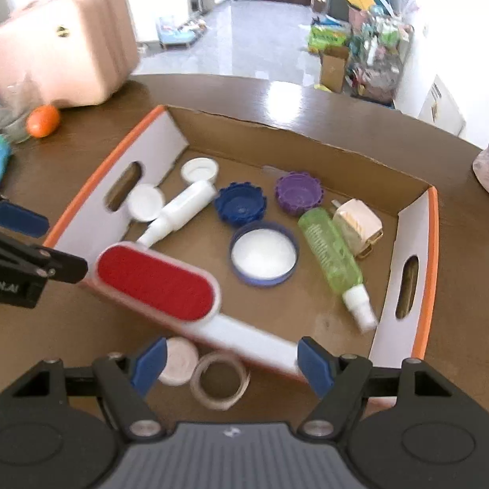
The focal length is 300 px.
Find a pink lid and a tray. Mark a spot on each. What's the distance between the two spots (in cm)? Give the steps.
Pink lid: at (176, 361), depth ≈ 24.8 cm
Tray: at (430, 240), depth ≈ 22.7 cm
Gap across the image ≈ 25.5 cm
Depth gap = 24.8 − 22.7 = 2.1 cm
Straight-line distance = √(gap across the image² + depth gap²) = √(25.5² + 2.1²) = 25.6 cm
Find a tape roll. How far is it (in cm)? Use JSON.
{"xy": [220, 380], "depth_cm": 24.8}
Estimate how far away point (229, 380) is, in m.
0.247
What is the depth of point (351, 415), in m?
0.063
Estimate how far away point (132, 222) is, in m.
0.315
